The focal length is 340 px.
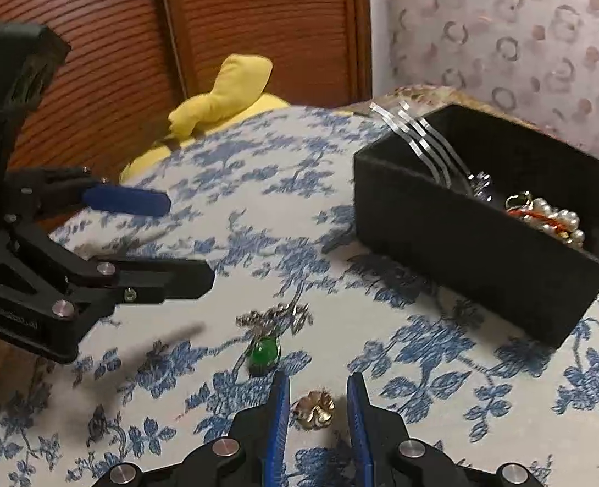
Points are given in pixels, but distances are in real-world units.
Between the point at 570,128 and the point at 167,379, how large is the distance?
7.030 feet

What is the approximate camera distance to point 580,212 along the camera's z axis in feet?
0.57

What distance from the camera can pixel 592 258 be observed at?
0.09 metres

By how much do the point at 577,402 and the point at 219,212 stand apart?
0.818 ft

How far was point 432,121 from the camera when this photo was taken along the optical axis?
21.0cm

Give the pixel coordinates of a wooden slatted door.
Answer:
[73, 11]

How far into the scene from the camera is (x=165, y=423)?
4.91 inches

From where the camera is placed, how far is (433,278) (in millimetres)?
166

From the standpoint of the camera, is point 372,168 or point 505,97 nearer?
point 372,168

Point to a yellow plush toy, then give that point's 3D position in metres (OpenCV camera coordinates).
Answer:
(221, 94), at (-0.149, -0.289, 0.595)

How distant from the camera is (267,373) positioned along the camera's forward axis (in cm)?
14.0

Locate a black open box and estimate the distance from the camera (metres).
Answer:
(463, 253), 0.142 metres

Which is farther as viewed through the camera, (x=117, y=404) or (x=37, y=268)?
(x=117, y=404)

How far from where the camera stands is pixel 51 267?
0.10m

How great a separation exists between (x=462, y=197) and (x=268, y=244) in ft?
0.39

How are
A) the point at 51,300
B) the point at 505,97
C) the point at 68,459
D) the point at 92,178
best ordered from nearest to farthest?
1. the point at 51,300
2. the point at 68,459
3. the point at 92,178
4. the point at 505,97

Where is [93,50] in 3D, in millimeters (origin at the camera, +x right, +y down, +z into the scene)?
(-484, -480, 596)

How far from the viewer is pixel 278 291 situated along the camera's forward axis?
17.6 cm

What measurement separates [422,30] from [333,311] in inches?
87.98

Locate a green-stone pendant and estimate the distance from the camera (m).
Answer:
(265,354), 0.138 m

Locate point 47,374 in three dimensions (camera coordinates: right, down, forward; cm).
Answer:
(-15.4, 7.0, 15.1)
